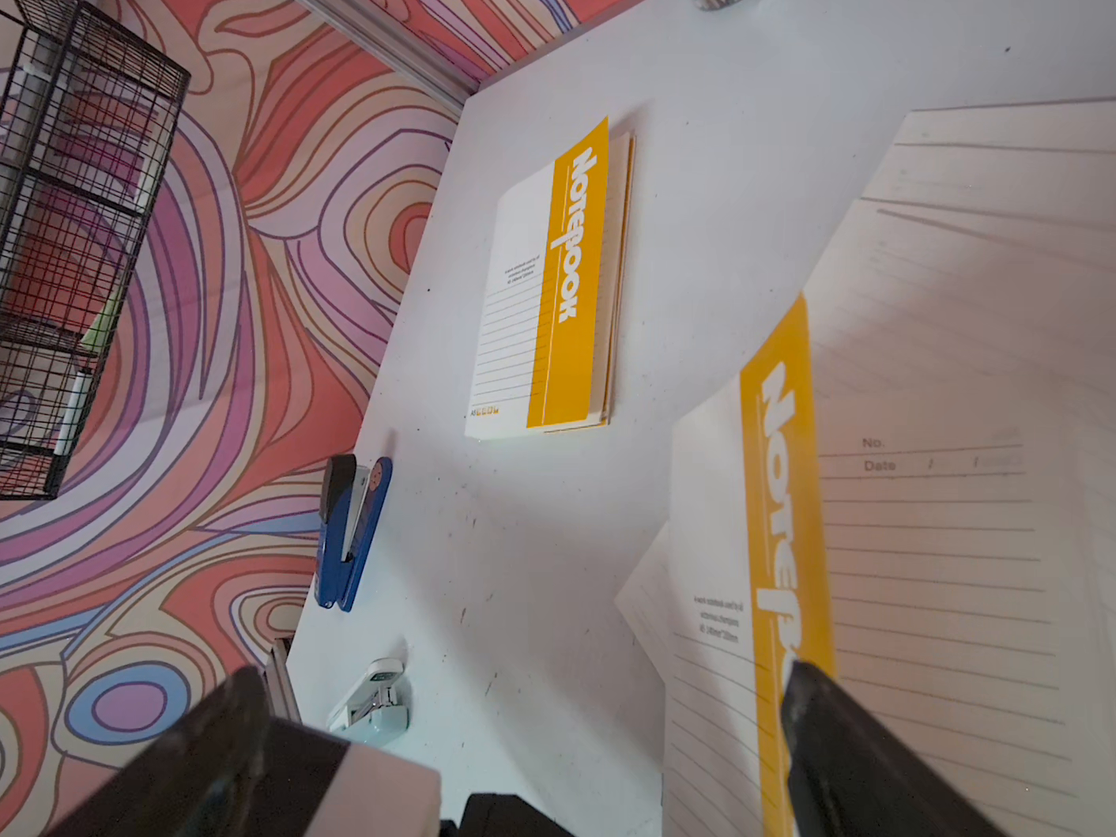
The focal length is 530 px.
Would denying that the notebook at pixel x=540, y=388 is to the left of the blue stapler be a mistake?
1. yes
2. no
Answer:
2
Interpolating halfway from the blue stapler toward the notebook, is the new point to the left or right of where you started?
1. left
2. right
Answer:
2
